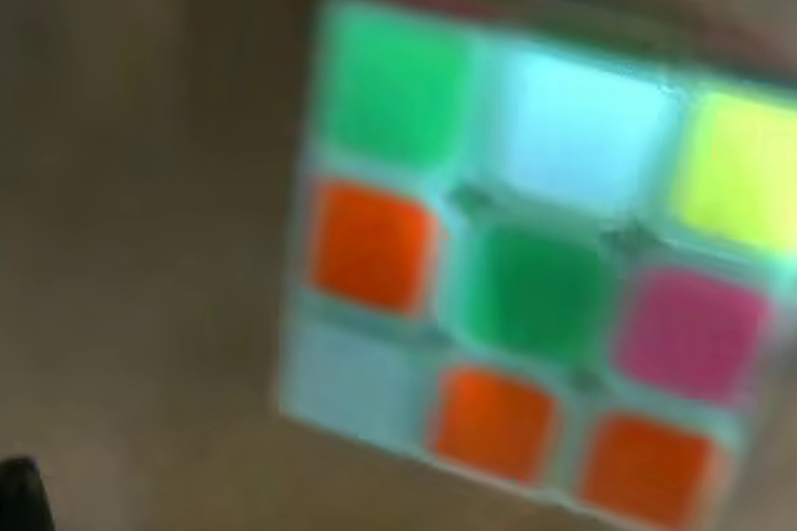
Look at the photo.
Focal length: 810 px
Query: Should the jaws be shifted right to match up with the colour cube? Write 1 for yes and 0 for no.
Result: 1
